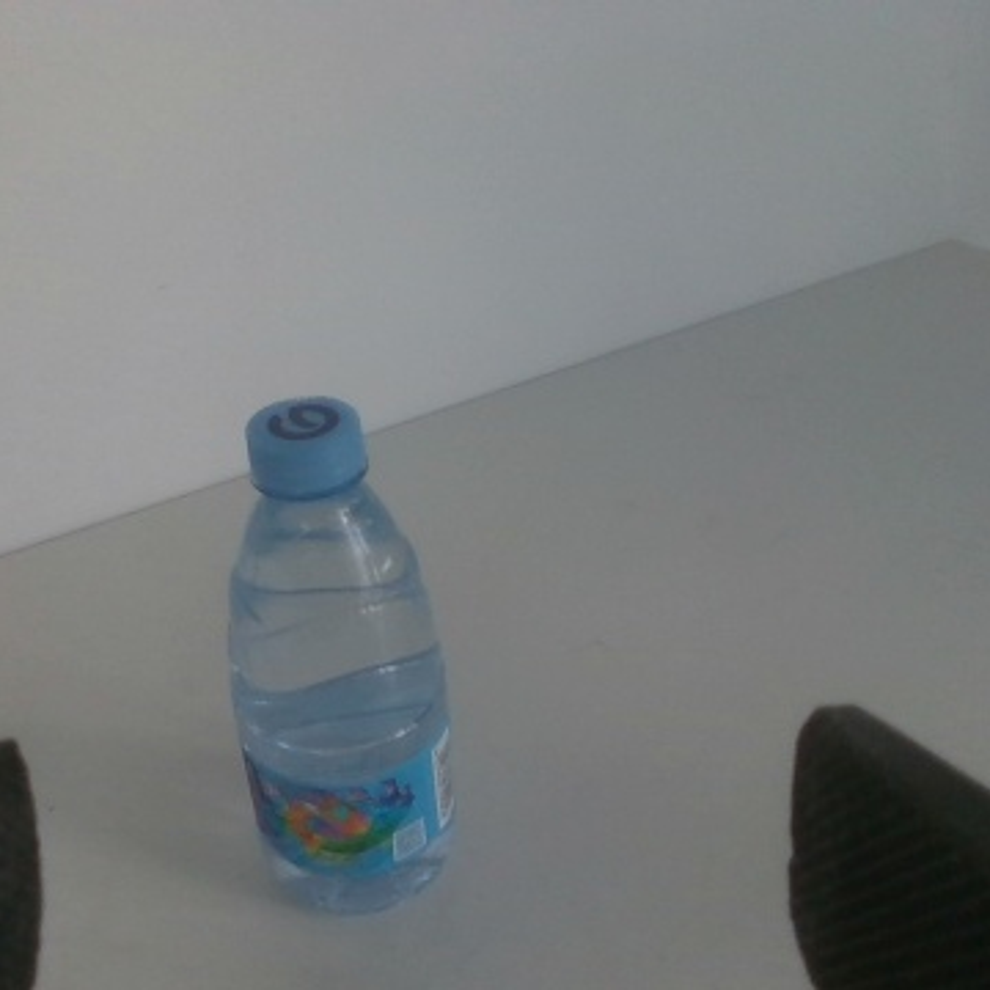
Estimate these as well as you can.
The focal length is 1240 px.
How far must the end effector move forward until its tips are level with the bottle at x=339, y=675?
About 20.8cm.
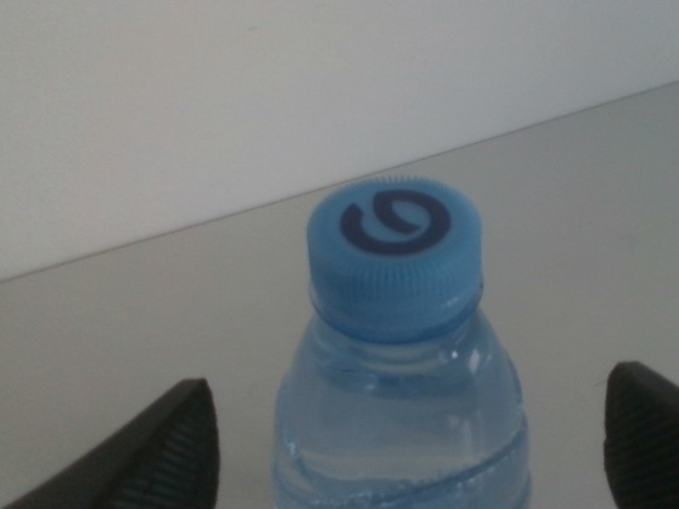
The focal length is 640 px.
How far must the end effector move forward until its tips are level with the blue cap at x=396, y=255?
About 23.4cm.
